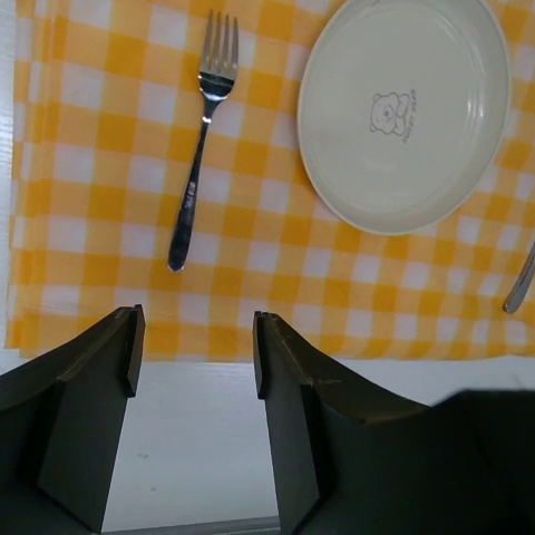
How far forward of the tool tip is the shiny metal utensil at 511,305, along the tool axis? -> roughly 0.180 m
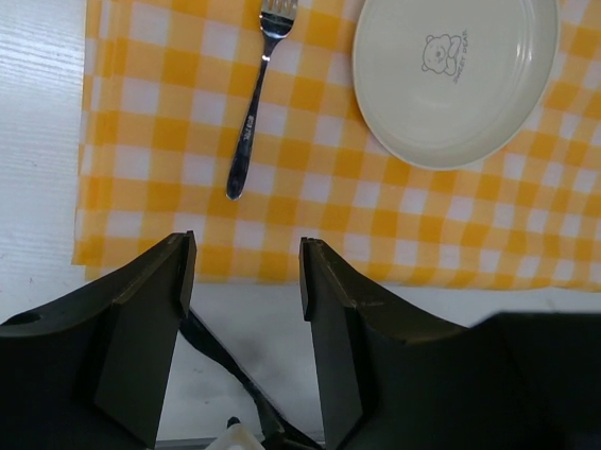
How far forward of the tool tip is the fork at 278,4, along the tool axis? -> roughly 0.226 m
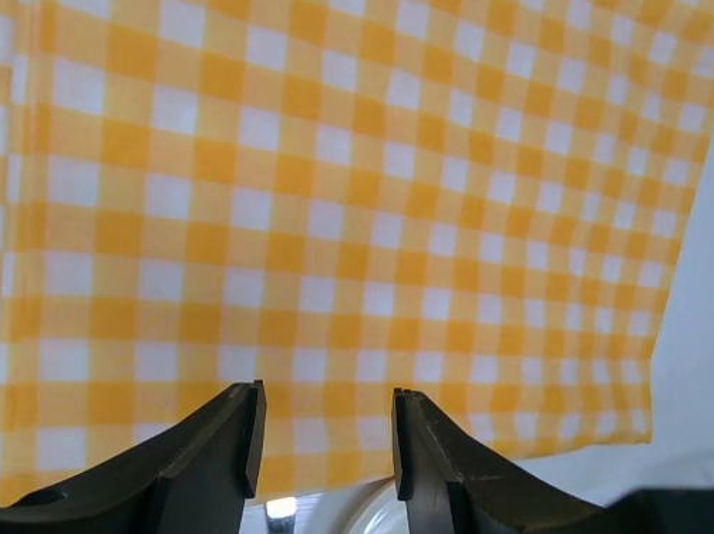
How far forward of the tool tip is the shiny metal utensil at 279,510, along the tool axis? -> roughly 0.080 m
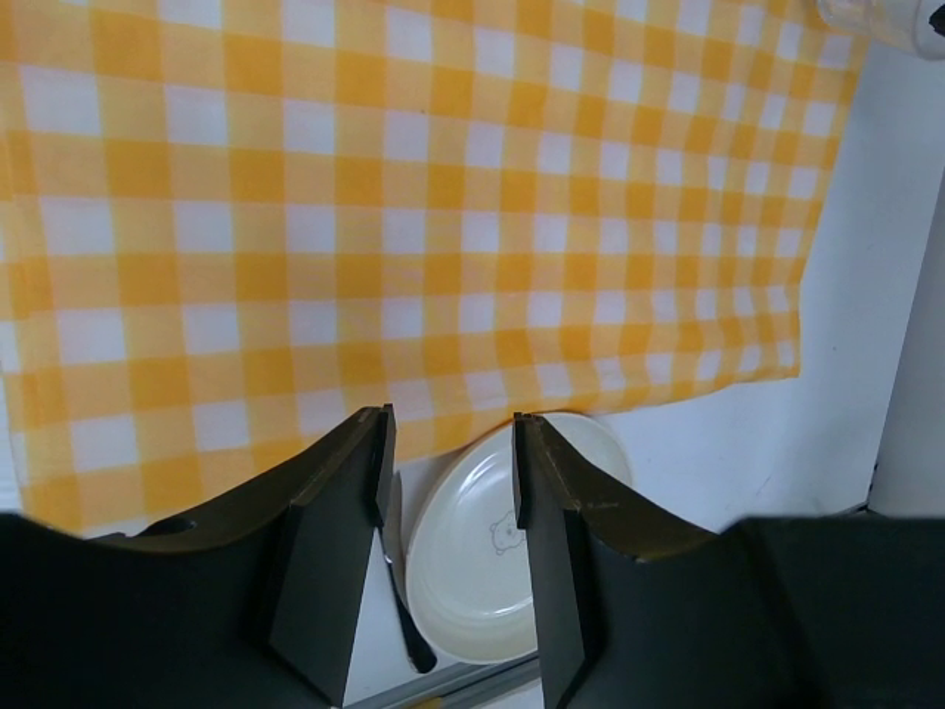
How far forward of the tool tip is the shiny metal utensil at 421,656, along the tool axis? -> roughly 0.019 m
